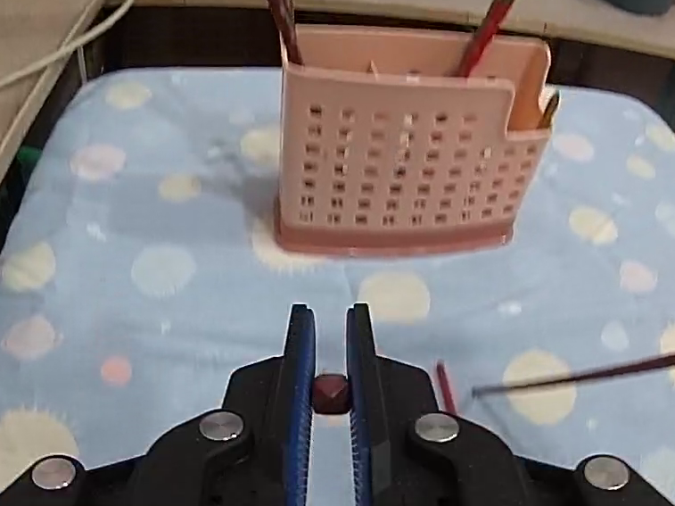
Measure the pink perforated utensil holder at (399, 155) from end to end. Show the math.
Physical size ≈ 16.0 cm
Edge pixels: (408, 254), (419, 31)
Size in the image = sqrt((419 - 408)^2 + (254 - 31)^2) = 223 px
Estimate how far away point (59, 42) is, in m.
0.461
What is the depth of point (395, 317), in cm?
35.7
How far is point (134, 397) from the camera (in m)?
0.292
